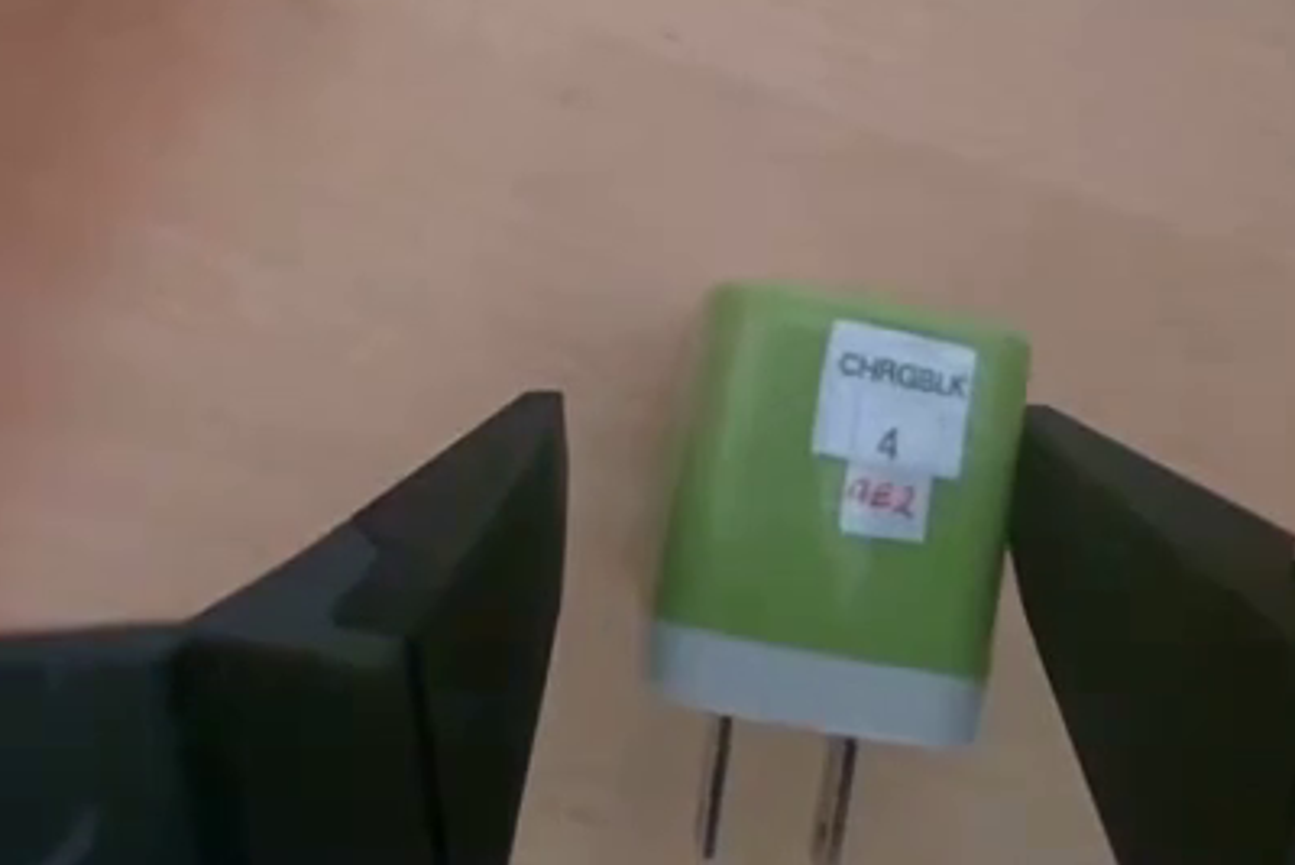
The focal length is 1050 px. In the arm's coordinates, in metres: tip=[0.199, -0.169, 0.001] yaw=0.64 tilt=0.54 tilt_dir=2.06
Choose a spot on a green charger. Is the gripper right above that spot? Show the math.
Green charger: at (849, 455)
Where the gripper would land: (816, 465)
Gap right in the image ≈ 0.000 m
Gap up in the image ≈ 0.000 m
Image right, in the arm's axes = (cos(yaw), sin(yaw)) = (cos(0.64), sin(0.64)) = (0.802, 0.597)
Image up, in the arm's axes = (-sin(yaw), cos(yaw)) = (-0.597, 0.802)
Move = gap right * image right + gap up * image up = 0.000 * (0.802, 0.597) + 0.000 * (-0.597, 0.802) = (0.000, 0.000) m
New position = tip + move = (0.199, -0.169) + (0.000, 0.000) = (0.199, -0.169) m
Distance to move = sqrt(0.000^2 + 0.000^2) = 0.000 m
Lined up (within 0.02 m)? 0.000 < 0.02, so yes
